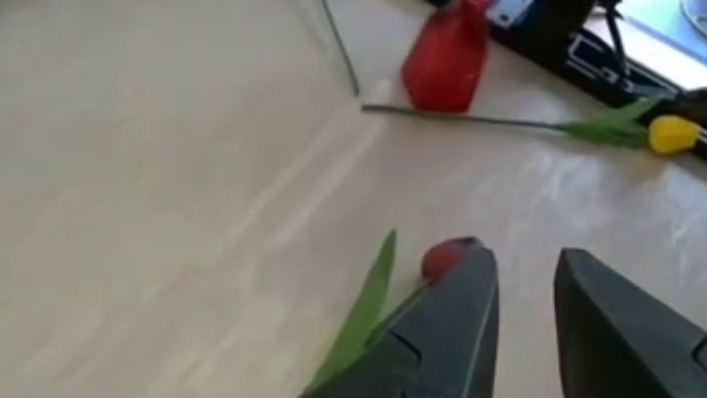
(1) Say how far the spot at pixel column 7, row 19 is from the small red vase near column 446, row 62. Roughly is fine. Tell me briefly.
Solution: Approximately 327 millimetres.
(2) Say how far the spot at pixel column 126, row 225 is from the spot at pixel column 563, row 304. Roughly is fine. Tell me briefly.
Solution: Approximately 385 millimetres.
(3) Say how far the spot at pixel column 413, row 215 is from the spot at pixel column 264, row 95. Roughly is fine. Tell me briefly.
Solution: Approximately 151 millimetres.
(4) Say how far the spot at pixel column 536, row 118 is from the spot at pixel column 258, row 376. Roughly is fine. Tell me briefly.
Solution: Approximately 350 millimetres.
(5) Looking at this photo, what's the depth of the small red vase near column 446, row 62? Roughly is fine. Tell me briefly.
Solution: Around 529 millimetres.
